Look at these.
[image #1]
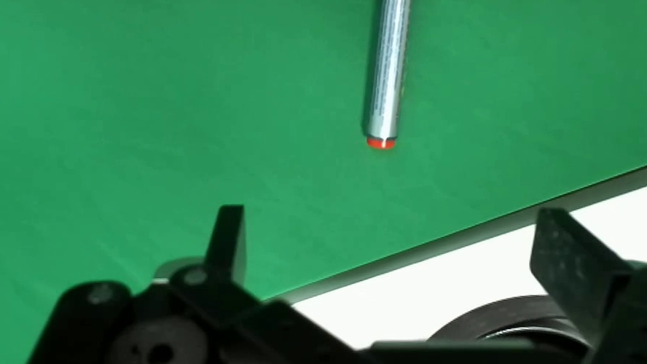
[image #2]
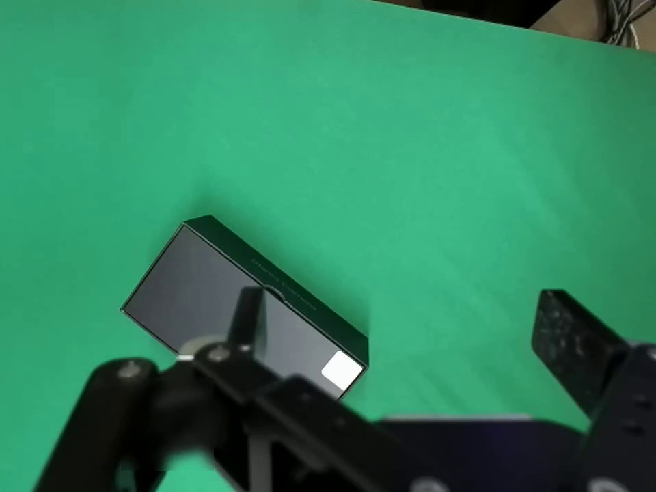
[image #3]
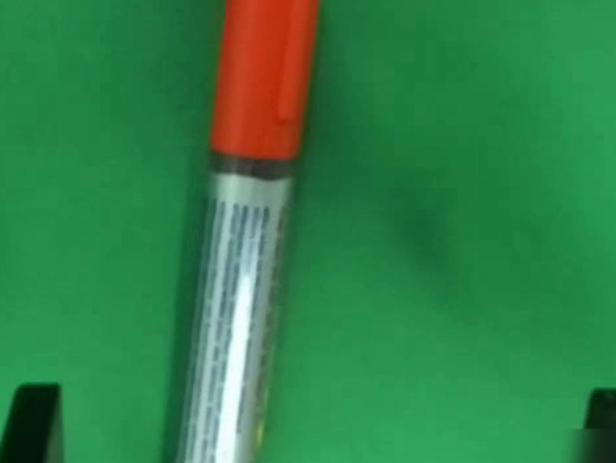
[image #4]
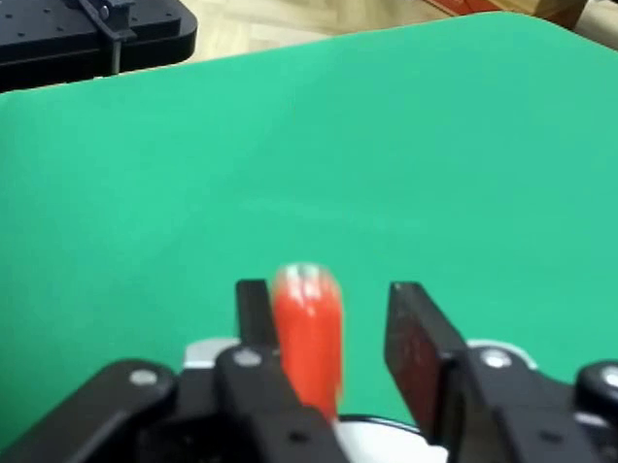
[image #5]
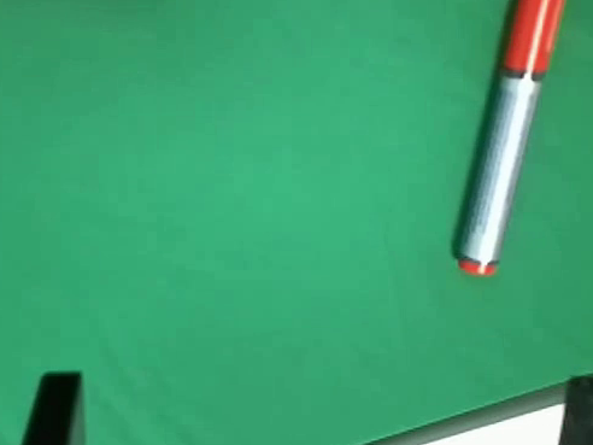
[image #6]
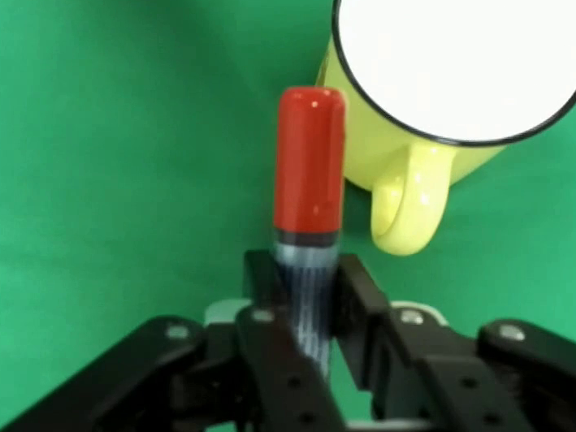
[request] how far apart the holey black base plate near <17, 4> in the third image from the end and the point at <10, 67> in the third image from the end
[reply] 62 millimeters or so.
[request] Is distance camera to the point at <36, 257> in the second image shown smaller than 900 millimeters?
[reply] Yes
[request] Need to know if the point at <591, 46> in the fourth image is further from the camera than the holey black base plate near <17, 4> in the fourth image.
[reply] Yes
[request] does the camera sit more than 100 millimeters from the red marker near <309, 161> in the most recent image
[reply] Yes
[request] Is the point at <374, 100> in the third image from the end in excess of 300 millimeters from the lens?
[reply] Yes
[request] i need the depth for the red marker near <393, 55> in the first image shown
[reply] Around 293 millimeters.
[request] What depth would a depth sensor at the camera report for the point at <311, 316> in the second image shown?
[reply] Estimated at 439 millimeters.
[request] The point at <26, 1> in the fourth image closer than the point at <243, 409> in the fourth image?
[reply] No
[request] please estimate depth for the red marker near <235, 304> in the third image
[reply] The depth is 195 millimeters.
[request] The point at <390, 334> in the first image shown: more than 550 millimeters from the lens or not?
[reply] No
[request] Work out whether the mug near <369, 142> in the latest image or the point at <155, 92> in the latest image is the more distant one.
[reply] The point at <155, 92> in the latest image, it's more distant.
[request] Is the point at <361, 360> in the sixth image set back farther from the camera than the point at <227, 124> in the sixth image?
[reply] No
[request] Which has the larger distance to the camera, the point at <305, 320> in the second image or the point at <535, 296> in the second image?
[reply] The point at <535, 296> in the second image is farther.
